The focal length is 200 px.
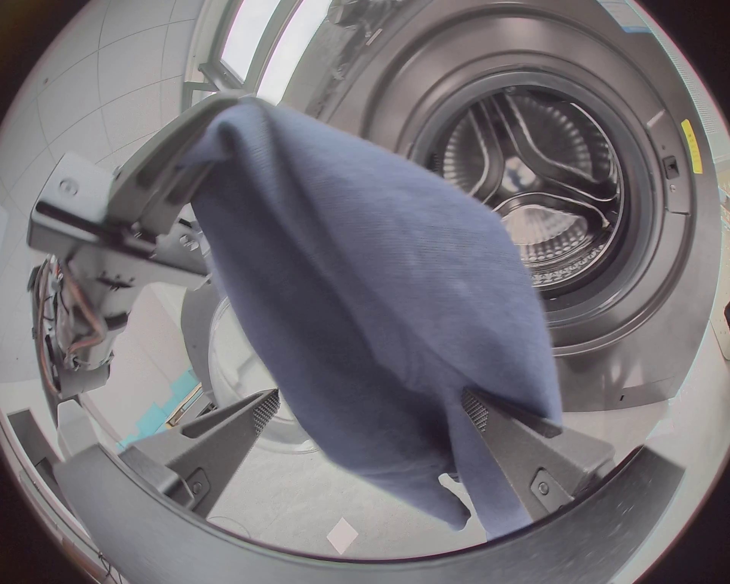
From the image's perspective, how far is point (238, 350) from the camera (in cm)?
29.2

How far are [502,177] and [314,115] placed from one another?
40.8 centimetres

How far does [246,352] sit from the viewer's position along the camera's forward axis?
0.296 metres

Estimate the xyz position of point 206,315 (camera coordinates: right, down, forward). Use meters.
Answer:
(-0.267, 0.042, 0.276)

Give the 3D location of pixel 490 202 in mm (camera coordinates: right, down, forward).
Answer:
(308, -217, 412)

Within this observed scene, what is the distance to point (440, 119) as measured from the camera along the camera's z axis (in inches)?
6.31

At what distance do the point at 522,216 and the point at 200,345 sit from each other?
2.389 ft

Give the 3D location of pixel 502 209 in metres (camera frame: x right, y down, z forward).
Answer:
(0.335, -0.198, 0.403)

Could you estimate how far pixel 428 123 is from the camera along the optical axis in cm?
17.0

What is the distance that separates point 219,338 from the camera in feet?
0.909

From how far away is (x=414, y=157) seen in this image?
0.672 ft

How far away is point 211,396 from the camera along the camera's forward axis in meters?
0.298

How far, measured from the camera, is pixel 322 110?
21.5 centimetres

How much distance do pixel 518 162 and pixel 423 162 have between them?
0.301 metres

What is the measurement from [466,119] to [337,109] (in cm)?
33.7

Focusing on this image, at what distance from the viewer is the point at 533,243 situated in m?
0.380
